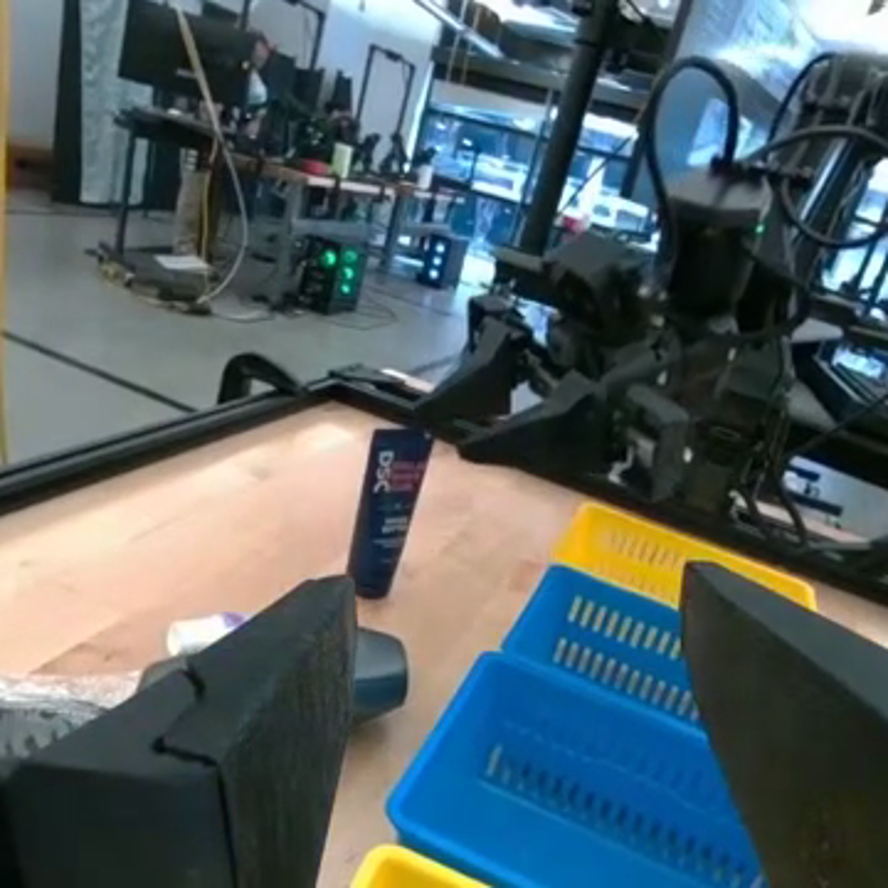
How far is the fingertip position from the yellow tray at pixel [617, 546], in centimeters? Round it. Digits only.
44

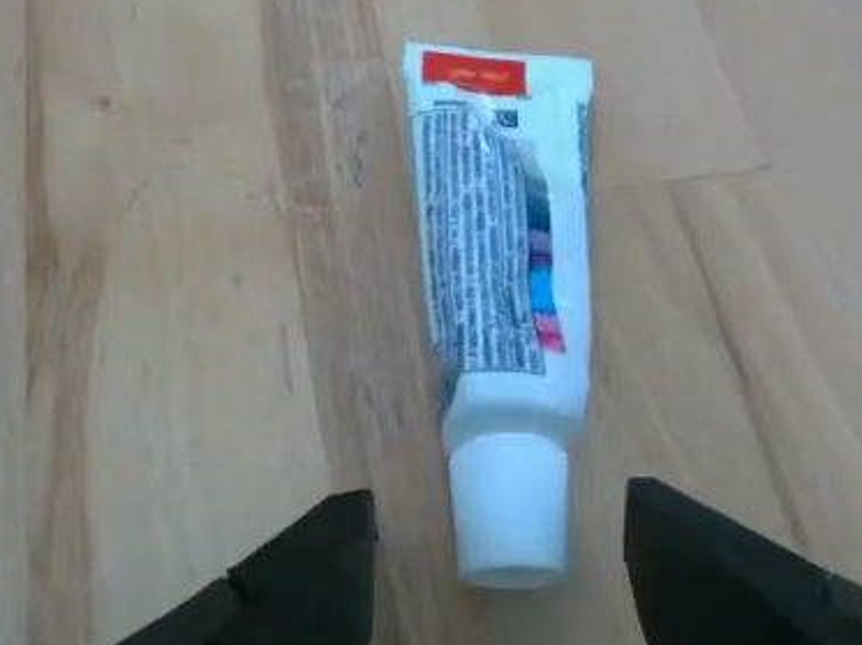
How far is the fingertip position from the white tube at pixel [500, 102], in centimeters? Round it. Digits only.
8

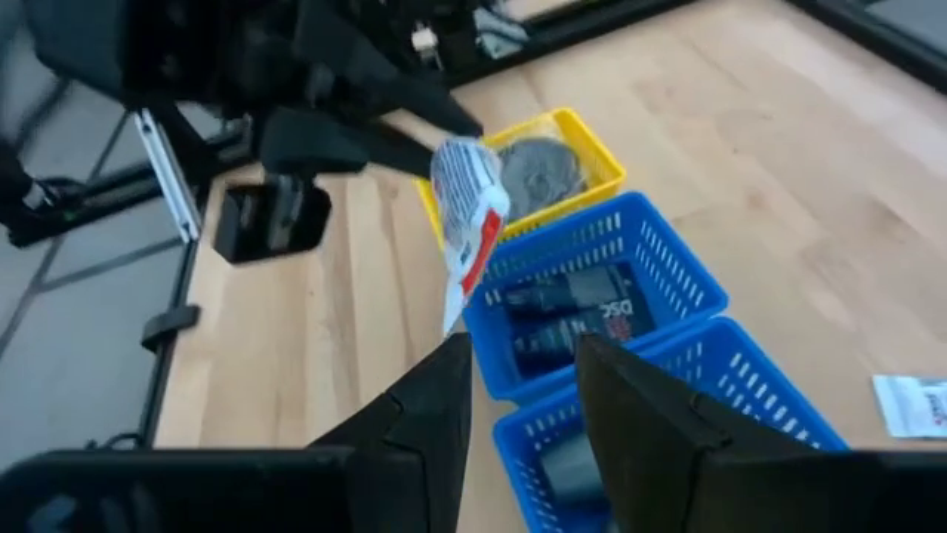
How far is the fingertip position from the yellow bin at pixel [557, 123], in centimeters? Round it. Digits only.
36

